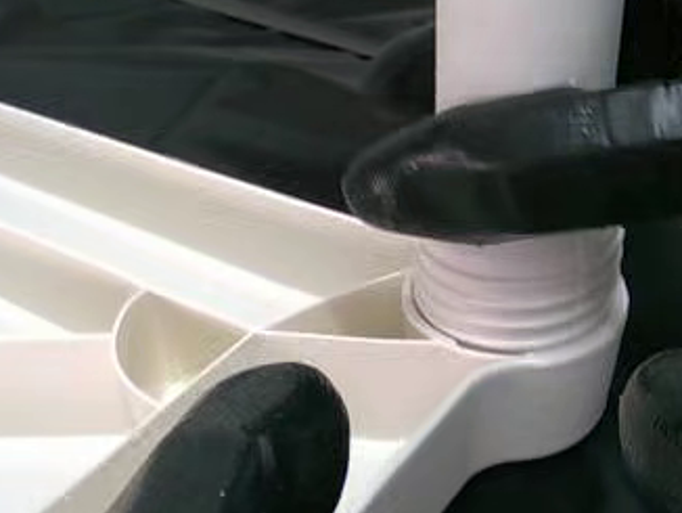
The scene depth at the spot at pixel <38, 135> is 276 mm.
The spot at pixel <335, 252> is at a depth of 213 mm.
Measured from the camera, the spot at pixel <498, 128> is 148 mm away.
Out of the spot at pixel <511, 21> and the spot at pixel <176, 275>, the one further from the camera is the spot at pixel <176, 275>.
